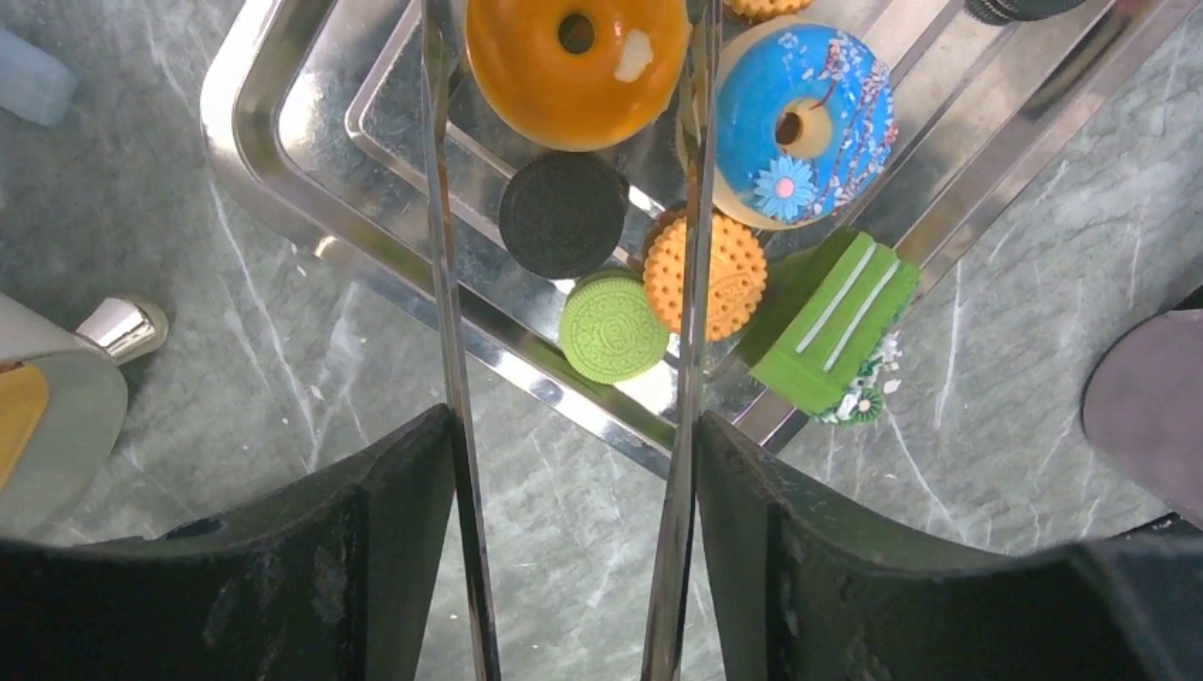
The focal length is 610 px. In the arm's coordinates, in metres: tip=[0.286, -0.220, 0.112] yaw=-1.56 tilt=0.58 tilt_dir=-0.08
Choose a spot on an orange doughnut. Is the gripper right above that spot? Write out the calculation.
Orange doughnut: at (573, 60)
Spot straight below the gripper: (571, 315)
Gap right in the image: about 0.001 m
Gap up in the image: about 0.089 m
Image right, in the arm's axes = (cos(yaw), sin(yaw)) = (cos(-1.56), sin(-1.56)) = (0.011, -1.000)
Image up, in the arm's axes = (-sin(yaw), cos(yaw)) = (1.000, 0.011)
Move = gap right * image right + gap up * image up = 0.001 * (0.011, -1.000) + 0.089 * (1.000, 0.011) = (0.089, 0.000) m
Goal = tip + move = (0.286, -0.220) + (0.089, 0.000) = (0.375, -0.220) m
Distance to move = sqrt(0.089^2 + 0.000^2) = 0.089 m
Lined up (within 0.02 m)? 0.089 >= 0.02, so no
